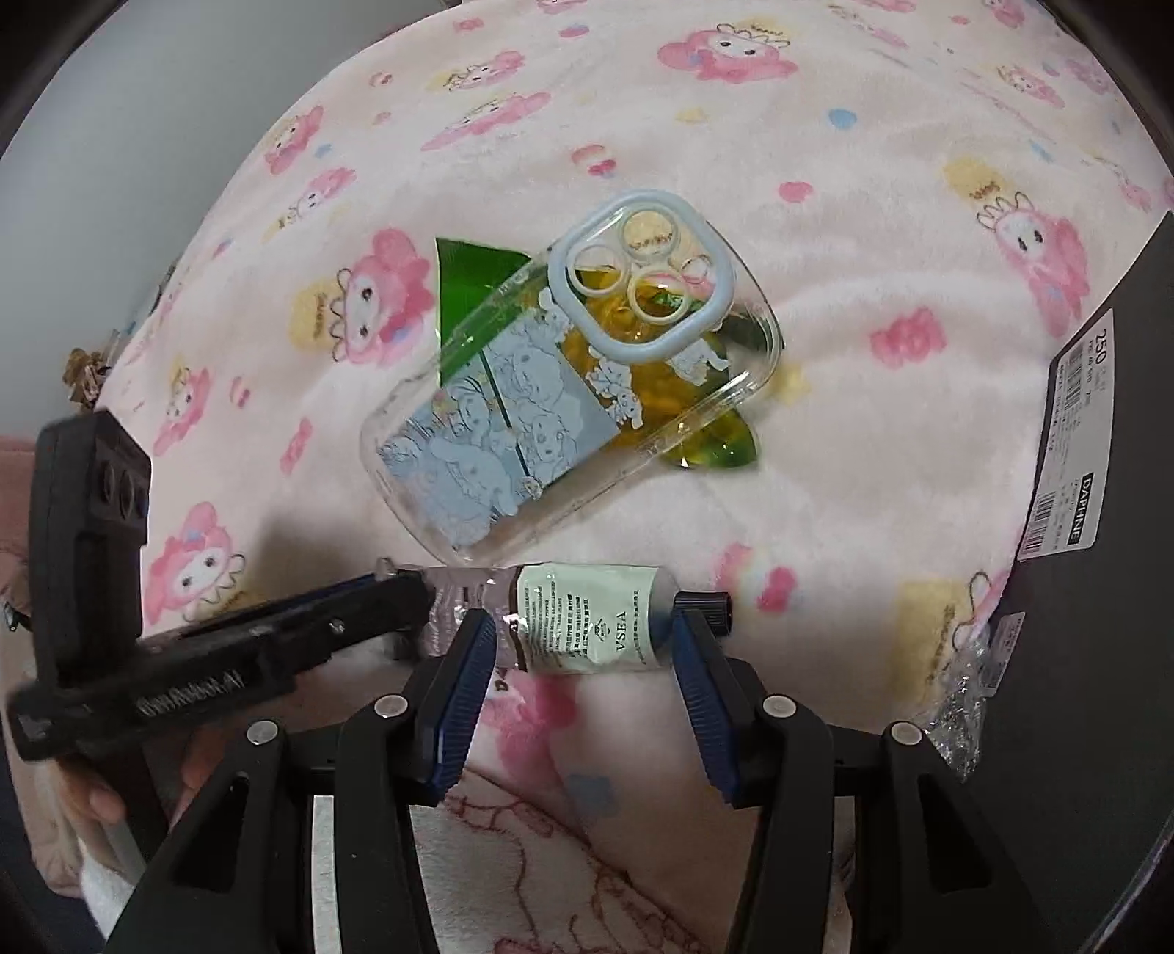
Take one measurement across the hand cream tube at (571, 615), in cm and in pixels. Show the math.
Physical size ≈ 3.5 cm
Endpoints: (571, 564), (571, 673)
Apparent size = 673 - 564 = 109 px
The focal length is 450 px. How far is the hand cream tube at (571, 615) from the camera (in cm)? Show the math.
Distance from the camera = focal length · physical size / apparent size = 450 · 3.5 / 109 = 14.4 cm
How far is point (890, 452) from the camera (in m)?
0.124
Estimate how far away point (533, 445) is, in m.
0.149
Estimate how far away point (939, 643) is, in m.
0.104
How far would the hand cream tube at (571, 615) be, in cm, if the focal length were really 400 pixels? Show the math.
Distance from the camera = focal length · physical size / apparent size = 400 · 3.5 / 109 = 12.8 cm
